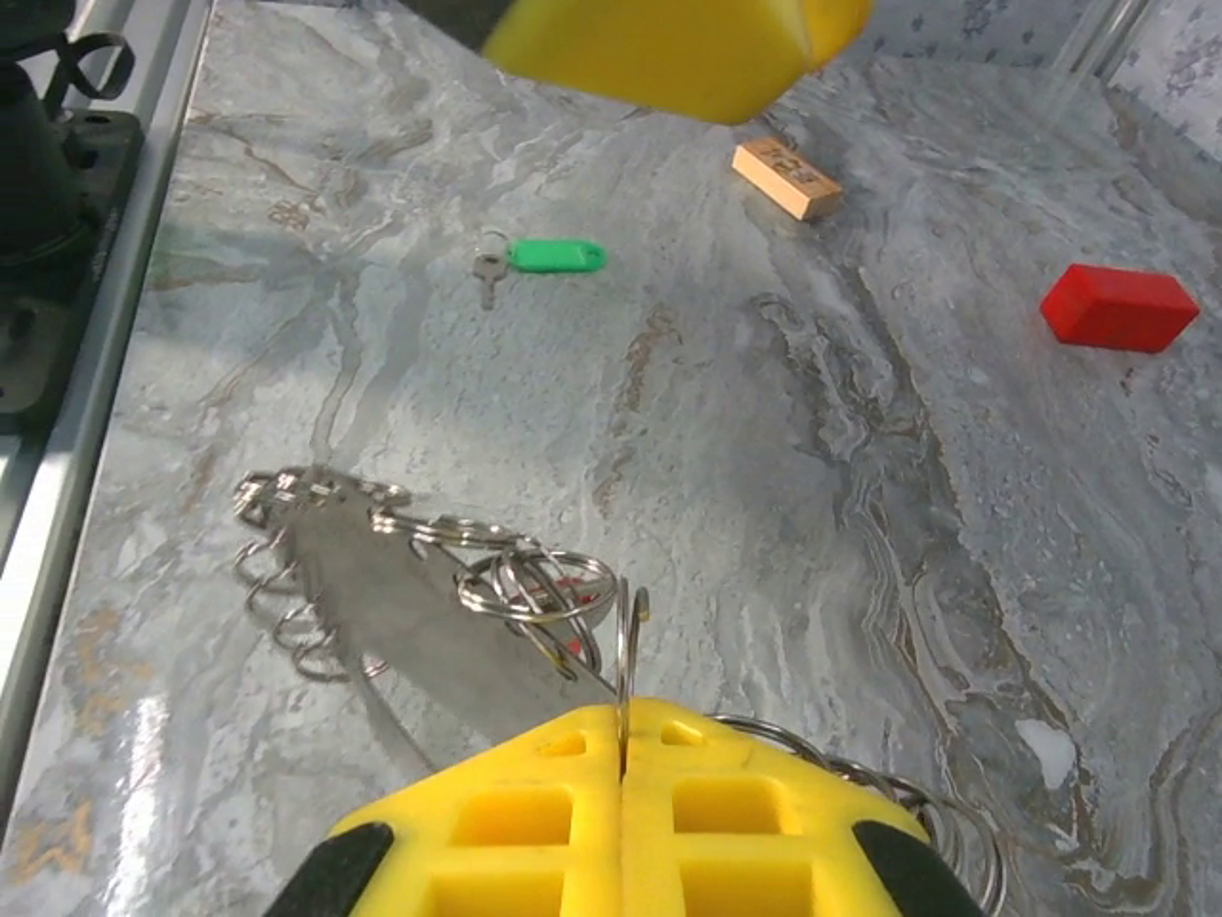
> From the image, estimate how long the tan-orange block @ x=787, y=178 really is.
6.3 cm.
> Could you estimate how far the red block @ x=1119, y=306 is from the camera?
36.5 cm.
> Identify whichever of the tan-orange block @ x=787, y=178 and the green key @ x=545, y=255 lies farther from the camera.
The tan-orange block.
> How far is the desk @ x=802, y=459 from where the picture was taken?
30.0 cm.
